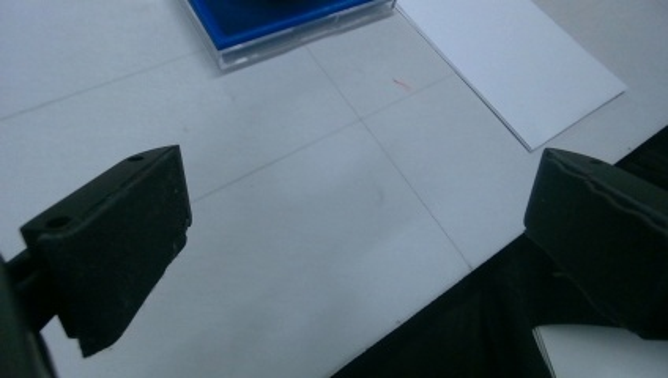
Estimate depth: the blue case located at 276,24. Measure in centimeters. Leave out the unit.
21.2
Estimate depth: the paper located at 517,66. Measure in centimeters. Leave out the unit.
24.4
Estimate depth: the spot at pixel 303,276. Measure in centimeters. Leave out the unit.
16.8
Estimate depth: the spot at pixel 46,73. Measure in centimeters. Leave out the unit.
19.5
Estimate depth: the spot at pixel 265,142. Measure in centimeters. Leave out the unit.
19.5
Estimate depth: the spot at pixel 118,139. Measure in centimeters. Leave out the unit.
18.4
